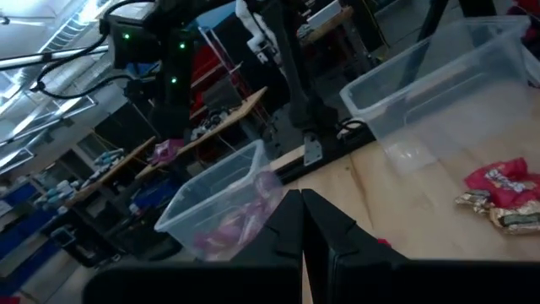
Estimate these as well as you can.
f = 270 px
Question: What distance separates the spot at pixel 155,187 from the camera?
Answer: It's 3.25 m away.

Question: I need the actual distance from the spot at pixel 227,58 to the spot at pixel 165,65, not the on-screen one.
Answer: I'd say 3.21 m.

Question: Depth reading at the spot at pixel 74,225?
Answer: Looks like 3.51 m.

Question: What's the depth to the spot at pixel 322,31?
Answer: Approximately 2.34 m.

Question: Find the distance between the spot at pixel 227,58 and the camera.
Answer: Around 3.46 m.

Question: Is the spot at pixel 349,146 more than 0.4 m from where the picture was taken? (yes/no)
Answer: Yes.

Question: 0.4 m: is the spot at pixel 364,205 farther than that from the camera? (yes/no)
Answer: Yes.

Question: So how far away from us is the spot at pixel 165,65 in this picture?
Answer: 0.45 m or so.

